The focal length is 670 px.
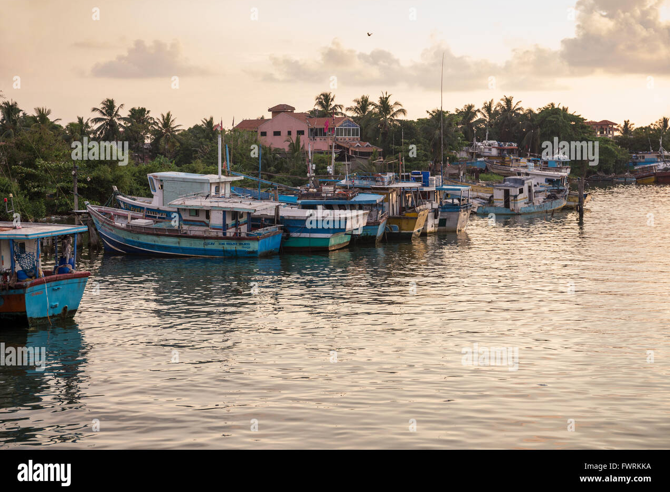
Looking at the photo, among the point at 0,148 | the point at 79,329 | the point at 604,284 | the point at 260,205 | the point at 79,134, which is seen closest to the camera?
the point at 79,329

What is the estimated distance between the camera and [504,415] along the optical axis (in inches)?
609

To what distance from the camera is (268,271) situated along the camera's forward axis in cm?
3747

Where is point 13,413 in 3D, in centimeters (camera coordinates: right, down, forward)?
(-757, 396, 1586)

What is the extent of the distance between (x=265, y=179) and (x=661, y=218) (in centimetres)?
4188

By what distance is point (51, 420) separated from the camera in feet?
50.6

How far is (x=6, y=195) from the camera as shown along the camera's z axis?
45.1 metres

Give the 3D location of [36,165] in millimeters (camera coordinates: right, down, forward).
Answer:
(-22773, -6116, 51180)

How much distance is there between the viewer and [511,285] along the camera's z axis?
33483mm

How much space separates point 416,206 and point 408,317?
29.5 m

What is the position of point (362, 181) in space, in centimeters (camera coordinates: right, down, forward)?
(223, -524, 5465)

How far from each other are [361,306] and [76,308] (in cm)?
1136

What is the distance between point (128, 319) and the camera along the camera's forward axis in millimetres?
25762

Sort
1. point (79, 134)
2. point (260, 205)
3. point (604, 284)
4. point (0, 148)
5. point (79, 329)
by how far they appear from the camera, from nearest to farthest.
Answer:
point (79, 329) < point (604, 284) < point (260, 205) < point (0, 148) < point (79, 134)

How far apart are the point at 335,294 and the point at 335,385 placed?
13465mm

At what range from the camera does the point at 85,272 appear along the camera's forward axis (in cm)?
2552

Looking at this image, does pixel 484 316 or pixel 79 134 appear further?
pixel 79 134

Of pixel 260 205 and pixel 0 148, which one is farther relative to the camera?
pixel 0 148

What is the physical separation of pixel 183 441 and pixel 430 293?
19119 millimetres

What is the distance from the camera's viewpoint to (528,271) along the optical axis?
3792 cm

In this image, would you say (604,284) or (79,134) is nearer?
(604,284)

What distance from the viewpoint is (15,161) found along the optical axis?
5180 cm

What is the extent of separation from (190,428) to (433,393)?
6.16 metres
